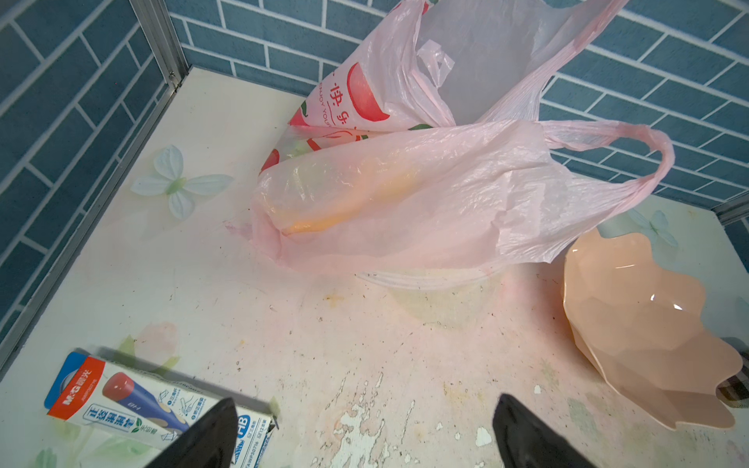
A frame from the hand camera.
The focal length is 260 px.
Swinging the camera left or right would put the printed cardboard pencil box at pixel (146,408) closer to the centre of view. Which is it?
left
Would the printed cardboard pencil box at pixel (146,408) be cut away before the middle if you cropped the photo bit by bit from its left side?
yes
